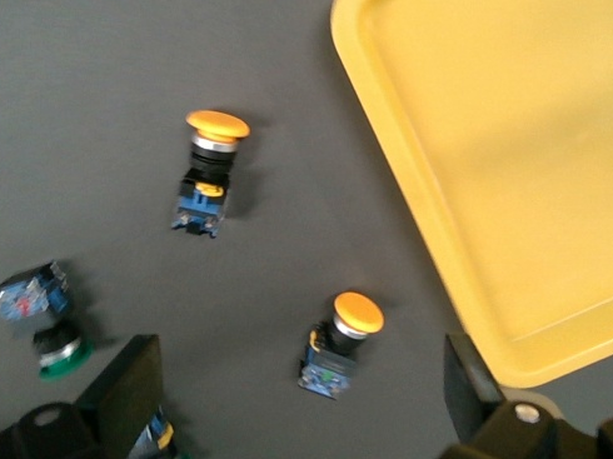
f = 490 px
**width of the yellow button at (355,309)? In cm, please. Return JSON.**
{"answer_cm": 3.9}

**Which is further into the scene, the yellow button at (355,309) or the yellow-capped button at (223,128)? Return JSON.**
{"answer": "yellow button"}

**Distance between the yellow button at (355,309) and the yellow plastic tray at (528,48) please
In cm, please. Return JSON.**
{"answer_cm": 21.9}

